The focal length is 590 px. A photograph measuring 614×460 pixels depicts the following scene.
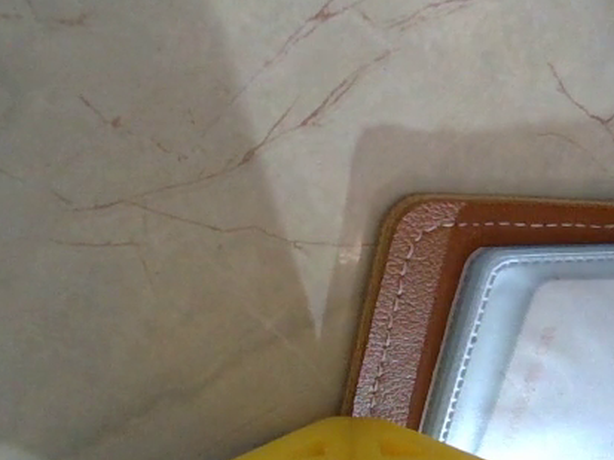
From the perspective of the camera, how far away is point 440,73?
2.91 inches

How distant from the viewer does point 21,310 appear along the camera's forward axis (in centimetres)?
7.0

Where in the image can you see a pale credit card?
[592,375]

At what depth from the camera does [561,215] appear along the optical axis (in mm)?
86

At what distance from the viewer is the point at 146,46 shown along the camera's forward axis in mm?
61

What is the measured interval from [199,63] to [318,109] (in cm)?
1.5

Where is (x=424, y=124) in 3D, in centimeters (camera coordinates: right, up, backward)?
(1.6, 1.4, -7.6)

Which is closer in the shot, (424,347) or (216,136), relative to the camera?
(216,136)

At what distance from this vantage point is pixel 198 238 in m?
0.073

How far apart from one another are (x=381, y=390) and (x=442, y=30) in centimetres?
5.3

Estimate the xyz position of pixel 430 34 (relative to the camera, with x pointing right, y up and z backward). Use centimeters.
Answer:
(1.5, 2.4, -7.1)

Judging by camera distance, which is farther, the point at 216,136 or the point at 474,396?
the point at 474,396

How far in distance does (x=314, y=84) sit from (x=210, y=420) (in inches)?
1.99

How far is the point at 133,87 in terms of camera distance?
6.3 centimetres

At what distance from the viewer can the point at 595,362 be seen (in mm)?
96

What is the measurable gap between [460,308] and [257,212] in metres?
0.034

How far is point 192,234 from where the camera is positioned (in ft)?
0.238
